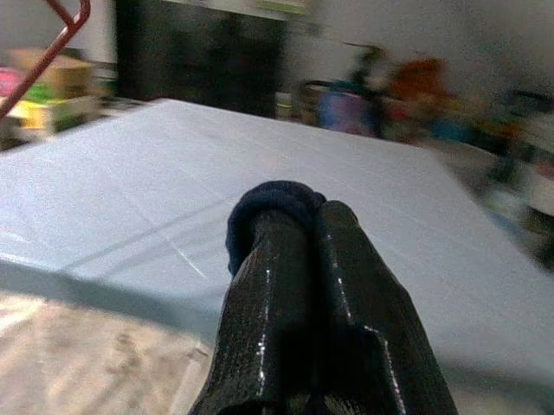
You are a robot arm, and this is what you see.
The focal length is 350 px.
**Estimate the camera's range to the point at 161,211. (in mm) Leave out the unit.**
416

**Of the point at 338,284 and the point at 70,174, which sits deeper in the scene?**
point at 70,174

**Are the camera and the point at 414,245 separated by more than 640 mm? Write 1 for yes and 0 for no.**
0

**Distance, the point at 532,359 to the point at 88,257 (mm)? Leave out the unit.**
391

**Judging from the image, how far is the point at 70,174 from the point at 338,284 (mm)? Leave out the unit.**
503

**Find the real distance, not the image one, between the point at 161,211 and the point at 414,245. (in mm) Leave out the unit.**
305

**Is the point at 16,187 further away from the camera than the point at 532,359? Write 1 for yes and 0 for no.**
1

